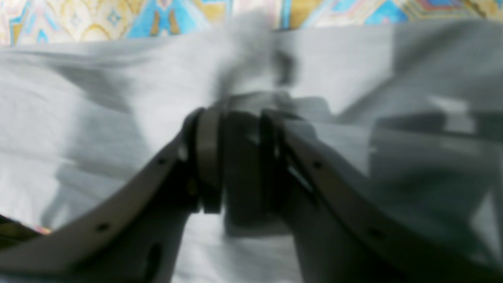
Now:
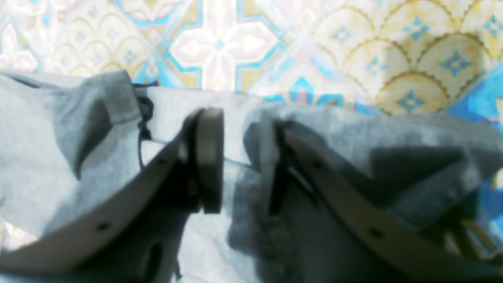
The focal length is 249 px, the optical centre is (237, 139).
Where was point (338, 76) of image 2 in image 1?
[450, 0]
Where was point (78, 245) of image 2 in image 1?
on the gripper
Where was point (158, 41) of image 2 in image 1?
out of view
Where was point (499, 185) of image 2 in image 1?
out of view
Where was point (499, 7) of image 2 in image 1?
out of view
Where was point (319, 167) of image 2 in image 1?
on the gripper
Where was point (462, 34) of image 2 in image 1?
out of view
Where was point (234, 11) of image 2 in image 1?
out of view
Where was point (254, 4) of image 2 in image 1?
out of view
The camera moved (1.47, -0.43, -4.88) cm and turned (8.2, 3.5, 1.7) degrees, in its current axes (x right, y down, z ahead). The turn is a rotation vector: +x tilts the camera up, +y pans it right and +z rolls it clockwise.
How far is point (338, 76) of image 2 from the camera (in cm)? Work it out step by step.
Same point in image 1: (450, 0)
Lens distortion: small
With the camera's turn undone = (450, 0) rotated by (-8.2, -3.5, -1.7) degrees = (409, 43)
Shift in x = 409 - 338 = 71 px
Pixels from centre = 409 - 237 = 172 px
Depth = (focal length * move right - pixels from centre * move ahead) / shift = (249 * 1.47 - 172 * (-4.88)) / 71 = (366.03 - (-839.36)) / 71 = 1205.39 / 71 = 17.0 cm
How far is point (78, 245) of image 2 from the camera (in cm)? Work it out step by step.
Same point in image 1: it moves with the camera, so can't triangulate
Estimated depth ≈ 5.1 cm
